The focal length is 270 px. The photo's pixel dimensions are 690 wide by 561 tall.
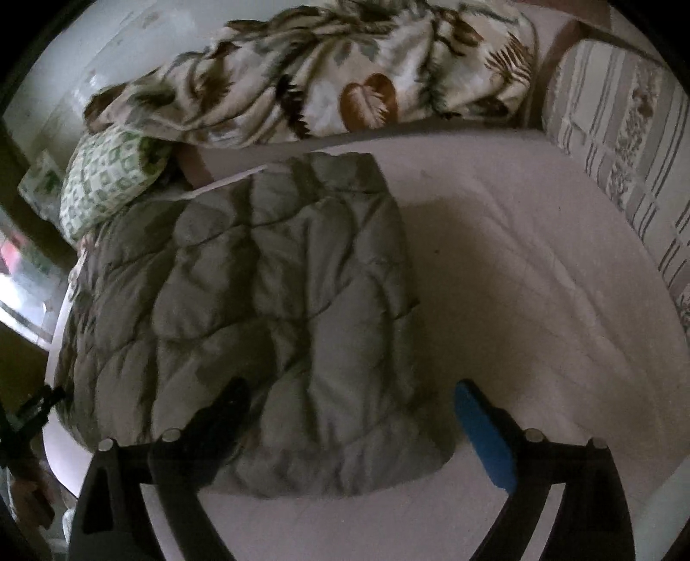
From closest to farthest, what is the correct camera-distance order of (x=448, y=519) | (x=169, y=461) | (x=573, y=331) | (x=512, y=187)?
(x=169, y=461)
(x=448, y=519)
(x=573, y=331)
(x=512, y=187)

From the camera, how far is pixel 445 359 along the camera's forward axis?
0.705 ft

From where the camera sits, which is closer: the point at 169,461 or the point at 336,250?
the point at 169,461

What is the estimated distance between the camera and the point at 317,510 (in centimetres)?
17.2

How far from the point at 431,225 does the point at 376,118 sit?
26.2 cm

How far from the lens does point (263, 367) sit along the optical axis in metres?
0.17

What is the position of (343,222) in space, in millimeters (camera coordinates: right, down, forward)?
(-4, -63, 203)

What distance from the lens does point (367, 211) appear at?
0.676ft

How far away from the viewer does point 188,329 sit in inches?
6.70

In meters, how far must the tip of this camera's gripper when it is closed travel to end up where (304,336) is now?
0.07

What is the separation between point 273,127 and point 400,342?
1.529 ft

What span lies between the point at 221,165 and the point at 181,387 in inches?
19.69

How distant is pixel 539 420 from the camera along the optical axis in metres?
0.17

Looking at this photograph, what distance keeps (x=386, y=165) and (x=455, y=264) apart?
0.696ft

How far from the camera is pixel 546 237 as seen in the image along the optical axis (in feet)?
0.82

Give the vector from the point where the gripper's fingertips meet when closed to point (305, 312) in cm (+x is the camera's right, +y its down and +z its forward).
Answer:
(-3.2, -3.0, 6.1)

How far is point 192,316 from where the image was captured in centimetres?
17.2

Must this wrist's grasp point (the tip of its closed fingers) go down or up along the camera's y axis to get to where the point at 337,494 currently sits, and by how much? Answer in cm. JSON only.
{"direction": "down", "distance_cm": 9.2}

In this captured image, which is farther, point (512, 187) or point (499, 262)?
point (512, 187)

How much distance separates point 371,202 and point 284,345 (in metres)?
0.13

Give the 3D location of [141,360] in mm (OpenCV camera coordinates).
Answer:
(-168, 46, 162)

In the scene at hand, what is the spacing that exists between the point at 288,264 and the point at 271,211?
6.2 cm

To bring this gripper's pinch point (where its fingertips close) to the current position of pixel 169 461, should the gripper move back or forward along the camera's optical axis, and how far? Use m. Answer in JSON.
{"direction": "back", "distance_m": 0.078}

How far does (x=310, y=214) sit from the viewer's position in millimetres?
212

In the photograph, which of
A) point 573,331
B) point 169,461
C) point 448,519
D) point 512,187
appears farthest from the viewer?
point 512,187

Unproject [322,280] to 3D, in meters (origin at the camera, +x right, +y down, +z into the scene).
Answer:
(-0.019, -0.016, 0.190)
